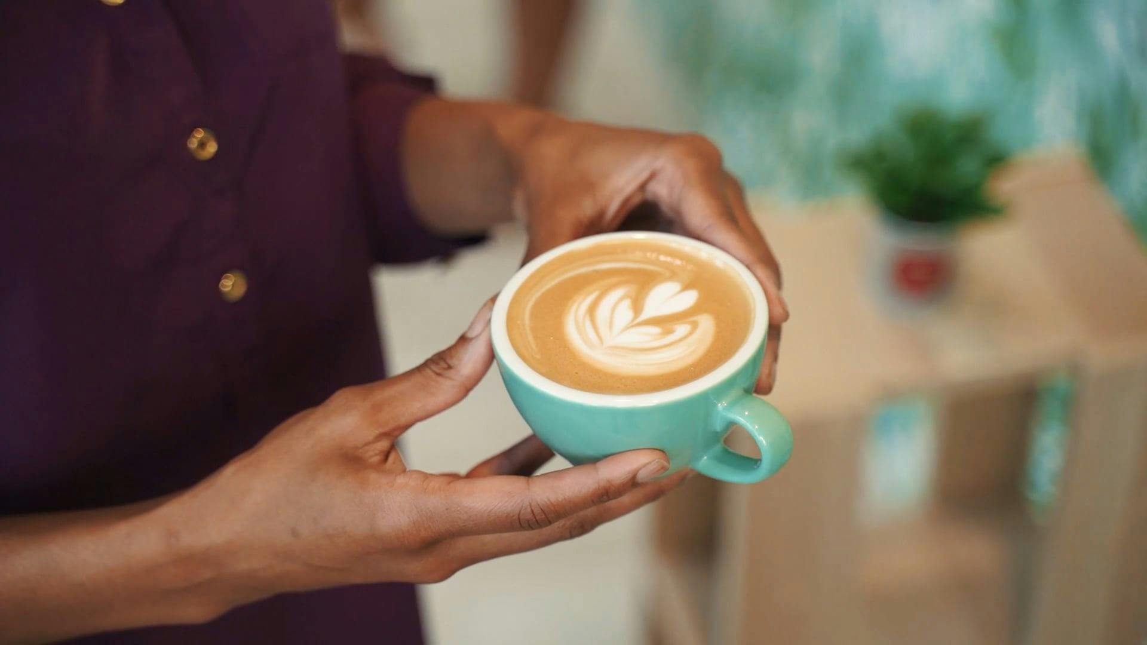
- Determine the length of the teal ceramic cup.
Options: 0.124 meters | 0.073 meters
- 0.124 meters
- What's the actual width across the teal ceramic cup?
Options: 0.130 meters | 0.058 meters | 0.195 meters | 0.087 meters
- 0.087 meters
- Depth estimate for the teal ceramic cup, please.
Options: 0.415 meters | 0.616 meters | 0.279 meters | 0.915 meters
- 0.616 meters
